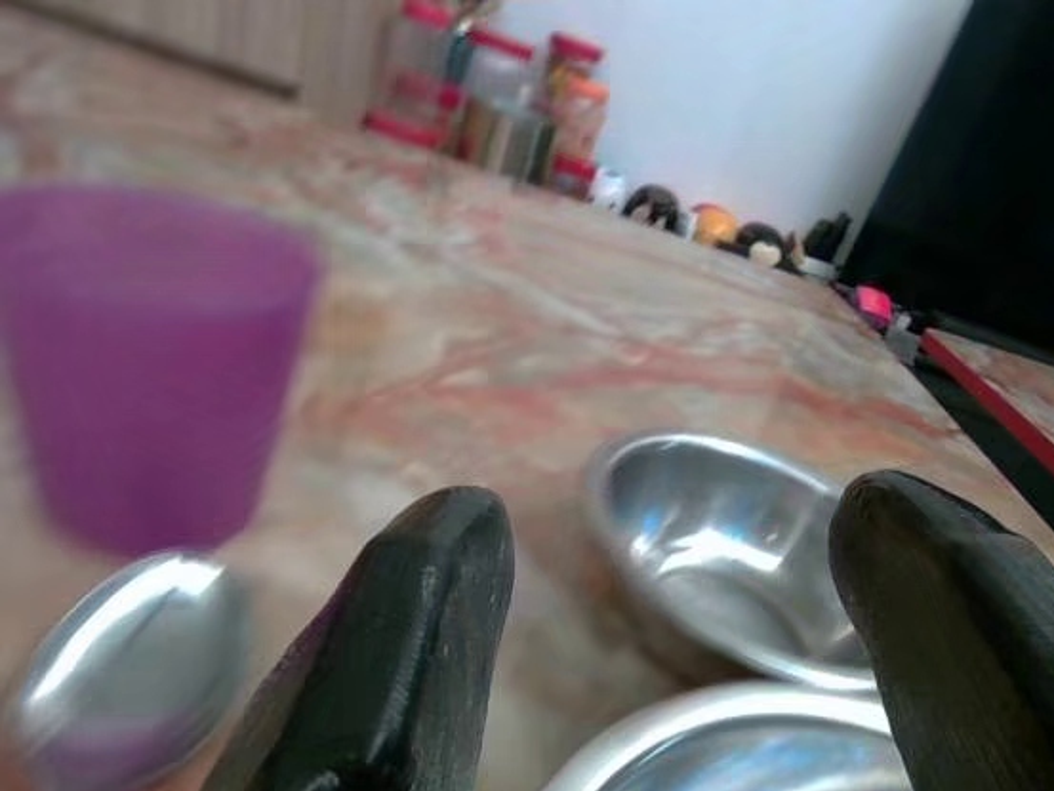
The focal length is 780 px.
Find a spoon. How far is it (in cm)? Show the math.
Pixel: (121, 668)
Endpoints: (38, 649), (150, 782)
Size in the image = sqrt((150 - 38)^2 + (782 - 649)^2) = 174 px
Real size: about 3.5 cm
Distance from the camera = focal length * real size / size in the image = 780 * 3.5 / 174 = 15.7 cm
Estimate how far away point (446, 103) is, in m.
1.147
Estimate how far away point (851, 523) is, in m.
0.102
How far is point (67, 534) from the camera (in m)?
0.202
